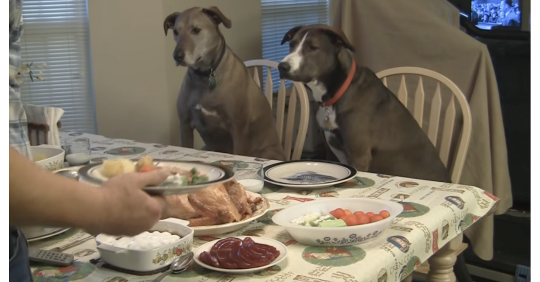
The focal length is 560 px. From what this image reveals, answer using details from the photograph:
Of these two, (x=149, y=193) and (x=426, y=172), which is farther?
(x=426, y=172)

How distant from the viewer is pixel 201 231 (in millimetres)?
1234

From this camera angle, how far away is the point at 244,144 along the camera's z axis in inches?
102

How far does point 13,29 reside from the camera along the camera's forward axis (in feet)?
3.10

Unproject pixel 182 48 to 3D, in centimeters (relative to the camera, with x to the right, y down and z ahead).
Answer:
(-39, -41, 247)

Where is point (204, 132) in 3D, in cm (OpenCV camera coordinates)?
(-31, -4, 263)

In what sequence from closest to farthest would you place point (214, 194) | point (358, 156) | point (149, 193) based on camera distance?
1. point (149, 193)
2. point (214, 194)
3. point (358, 156)

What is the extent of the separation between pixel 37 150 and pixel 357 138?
123cm

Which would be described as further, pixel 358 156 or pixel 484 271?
pixel 484 271

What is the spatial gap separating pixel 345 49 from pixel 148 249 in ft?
5.16

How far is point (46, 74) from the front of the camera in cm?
285

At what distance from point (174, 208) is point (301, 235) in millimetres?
326

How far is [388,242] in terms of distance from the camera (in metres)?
1.17

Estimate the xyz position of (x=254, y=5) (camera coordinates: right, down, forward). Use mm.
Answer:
(-94, -854, 3490)

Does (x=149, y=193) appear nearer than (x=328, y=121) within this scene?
Yes

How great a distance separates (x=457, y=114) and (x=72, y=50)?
6.43ft

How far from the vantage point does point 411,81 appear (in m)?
2.90

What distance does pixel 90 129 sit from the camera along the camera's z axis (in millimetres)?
2990

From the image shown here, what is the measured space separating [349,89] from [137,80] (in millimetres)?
1224

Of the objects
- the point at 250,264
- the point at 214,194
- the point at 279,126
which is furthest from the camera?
the point at 279,126

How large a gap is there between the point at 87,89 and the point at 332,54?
137cm

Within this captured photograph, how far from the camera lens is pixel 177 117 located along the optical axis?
311cm

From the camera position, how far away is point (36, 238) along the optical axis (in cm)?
125
